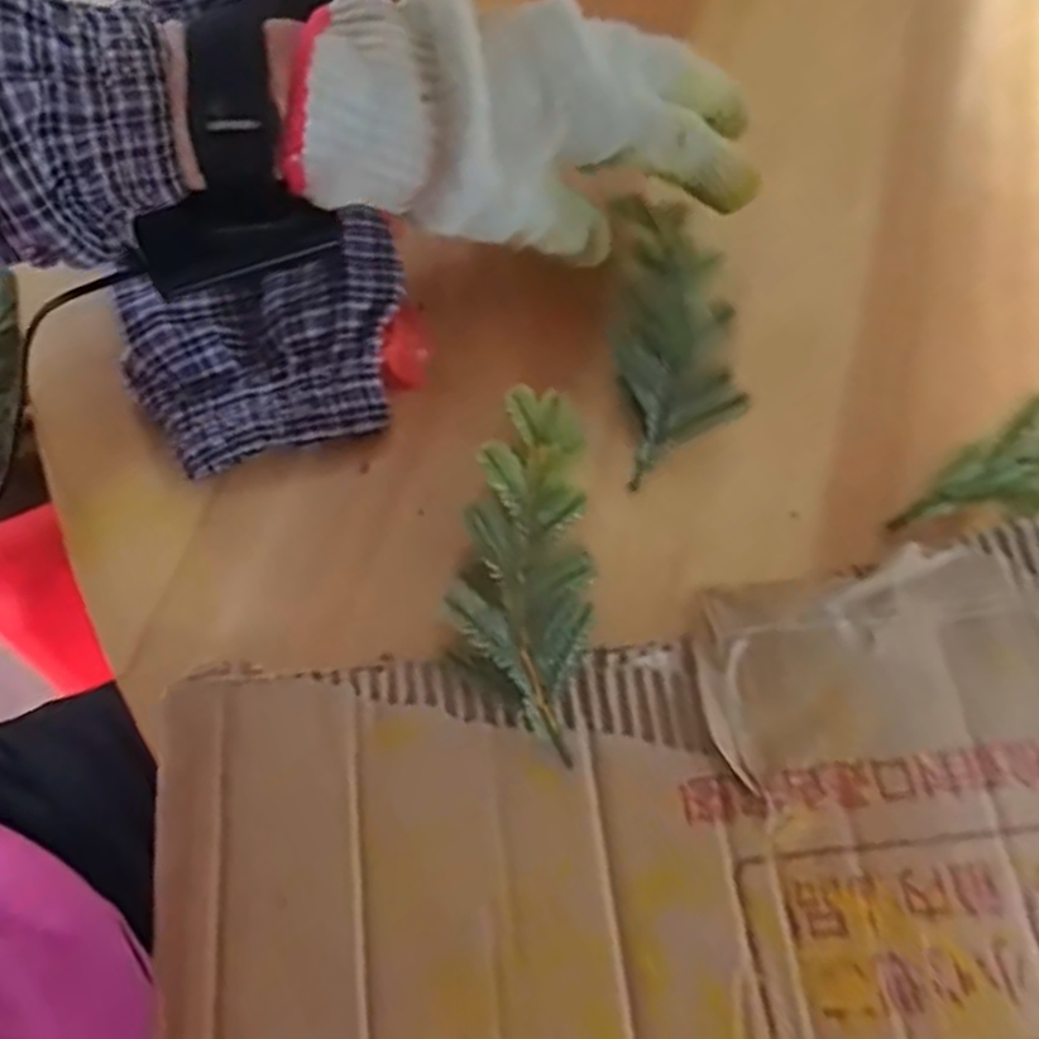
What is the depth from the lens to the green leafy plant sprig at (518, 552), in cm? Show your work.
Edges: (566, 407), (523, 721)
Physical size across the view ~ 11.1 cm
Size in the image = sqrt((566 - 523)**2 + (721 - 407)**2) = 317 px
Focal length ~ 890 px
Depth = focal length * physical size / size in the image = 890 * 11.1 / 317 = 31.2 cm
